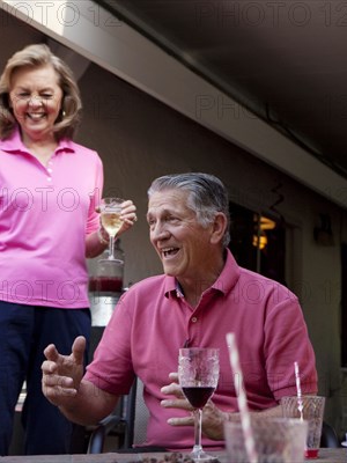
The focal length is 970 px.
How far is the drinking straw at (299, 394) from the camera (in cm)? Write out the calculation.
Edge pixels: (296, 361), (301, 420)
Real size ~ 9.8 cm
Size in the image = sqrt((301 - 296)**2 + (420 - 361)**2) = 59 px
Distance = focal length * real size / size in the image = 970 * 9.8 / 59 = 161.1 cm
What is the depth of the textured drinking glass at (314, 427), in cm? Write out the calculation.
Edge pixels: (307, 395), (307, 459)
Real size ~ 10.7 cm
Size in the image = 459 - 395 = 64 px
Distance = focal length * real size / size in the image = 970 * 10.7 / 64 = 162.2 cm
